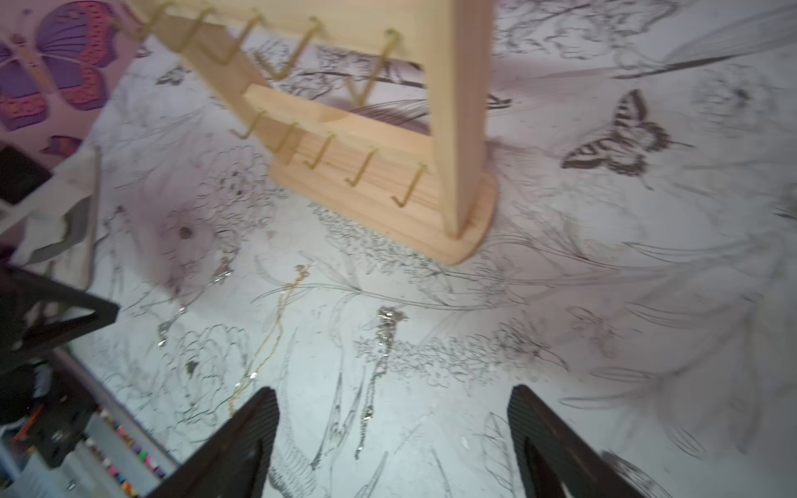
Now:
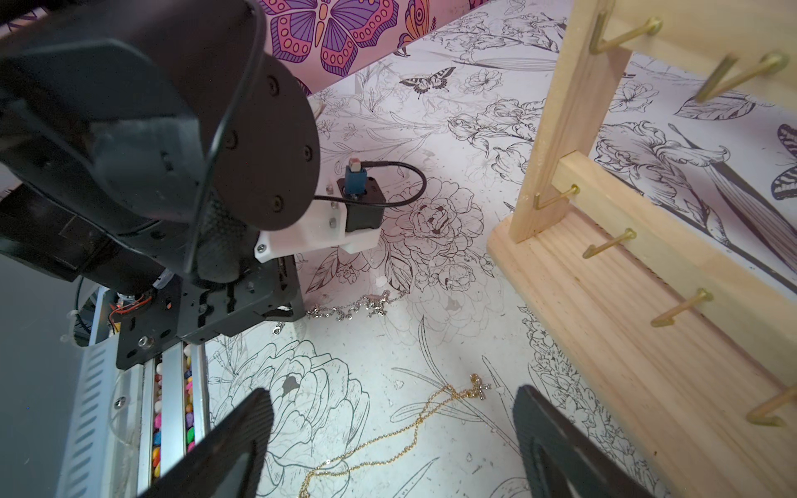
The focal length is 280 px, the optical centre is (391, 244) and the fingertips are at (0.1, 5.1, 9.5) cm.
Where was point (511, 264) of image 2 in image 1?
[290, 181]
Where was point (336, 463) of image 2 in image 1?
[243, 381]
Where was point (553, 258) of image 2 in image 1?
[311, 158]
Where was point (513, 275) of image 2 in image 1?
[295, 187]
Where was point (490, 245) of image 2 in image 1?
[274, 177]
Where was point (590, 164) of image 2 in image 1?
[264, 89]
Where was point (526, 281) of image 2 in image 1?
[302, 186]
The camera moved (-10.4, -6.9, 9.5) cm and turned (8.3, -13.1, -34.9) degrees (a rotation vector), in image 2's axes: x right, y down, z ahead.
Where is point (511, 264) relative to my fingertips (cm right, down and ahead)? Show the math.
Match in image 1: (290, 181)
Lens distortion: small
With the camera's turn undone = (290, 181) rotated by (-8.3, 13.1, 34.9) degrees = (394, 197)
Shift in x = 394 - 511 = -117 px
Pixels from centre = 394 - 391 = 3 px
Depth = (focal length * move right - pixels from centre * move ahead) / shift = (280 * (-10.4) - 3 * 9.5) / (-117) = (-2912 - 28.5) / (-117) = -2940.5 / (-117) = 25.1 cm
Right of the camera = (x - centre x) * depth / focal length = (511 - 391) * 25.1 / 280 = 10.8 cm
Down from the camera = (y - centre y) * depth / focal length = (264 - 244) * 25.1 / 280 = 1.8 cm
Offset = (right, down, depth) - fingertips = (10.8, 1.8, 25.1) - (0.1, 5.1, 9.5) = (10.7, -3.3, 15.6) cm
Between the fingers? no
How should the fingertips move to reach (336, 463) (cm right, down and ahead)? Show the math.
Match in image 1: (243, 381)
Lens distortion: small
With the camera's turn undone = (243, 381) rotated by (-8.3, 13.1, 34.9) degrees = (250, 325)
Shift in y = 325 - 463 = -138 px
Pixels from centre = 325 - 244 = 81 px
Depth = (focal length * move down - pixels from centre * move ahead) / shift = (280 * (-6.9) - 81 * 9.5) / (-138) = (-1932 - 769.5) / (-138) = -2701.5 / (-138) = 19.6 cm
Right of the camera ≈ -3.9 cm
Down from the camera ≈ 14.3 cm
Offset = (right, down, depth) - fingertips = (-3.9, 14.3, 19.6) - (0.1, 5.1, 9.5) = (-4.0, 9.2, 10.1) cm
Between the fingers? no
